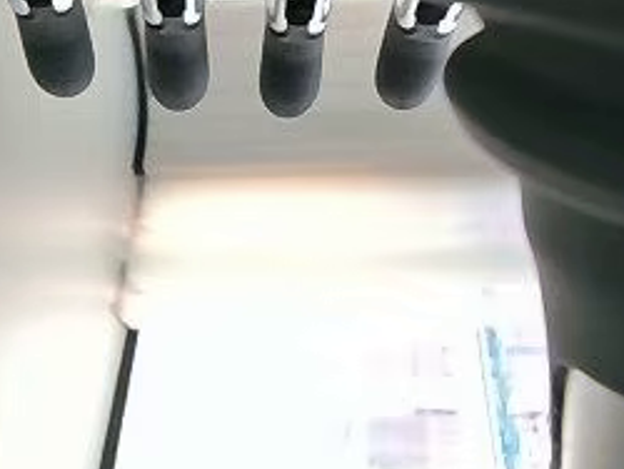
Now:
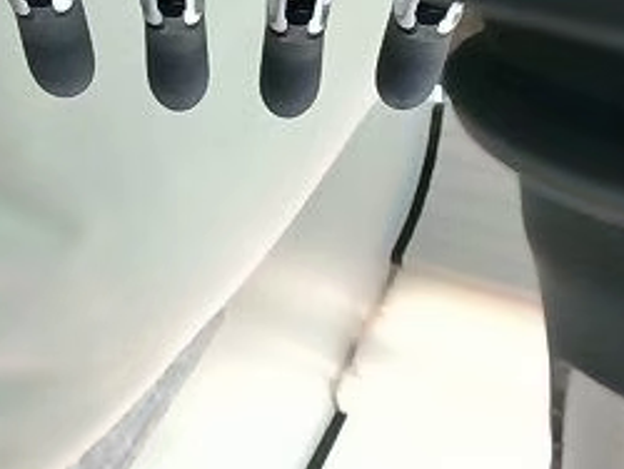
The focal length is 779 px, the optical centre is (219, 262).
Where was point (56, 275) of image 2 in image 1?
out of view
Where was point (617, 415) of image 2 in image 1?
on the gripper
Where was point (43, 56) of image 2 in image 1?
on the gripper
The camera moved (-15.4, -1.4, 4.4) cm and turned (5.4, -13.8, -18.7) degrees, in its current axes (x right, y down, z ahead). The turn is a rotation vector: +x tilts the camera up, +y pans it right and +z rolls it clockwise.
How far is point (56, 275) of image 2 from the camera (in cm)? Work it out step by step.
In image 1: out of view, so can't triangulate
Depth by eye ≈ 38.2 cm
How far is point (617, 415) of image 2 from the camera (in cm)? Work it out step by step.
In image 1: it moves with the camera, so can't triangulate
Depth by eye ≈ 7.3 cm
